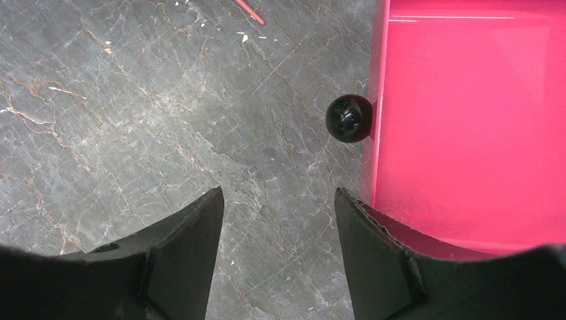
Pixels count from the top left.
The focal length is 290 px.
the spot at pixel [550, 177] → the spot at pixel [334, 255] length (m) = 0.183
the spot at pixel [334, 255] depth (from camera) (m) = 0.294
the spot at pixel [231, 284] z-depth (m) = 0.282
more distant: the spot at pixel [91, 42] or the spot at pixel [376, 153] = spot at pixel [91, 42]
